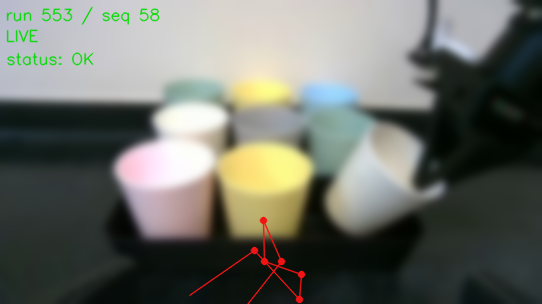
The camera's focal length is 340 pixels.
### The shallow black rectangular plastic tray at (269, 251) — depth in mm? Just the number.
272

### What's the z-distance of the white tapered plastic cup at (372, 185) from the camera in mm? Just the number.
246

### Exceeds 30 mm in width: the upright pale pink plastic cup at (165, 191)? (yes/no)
yes

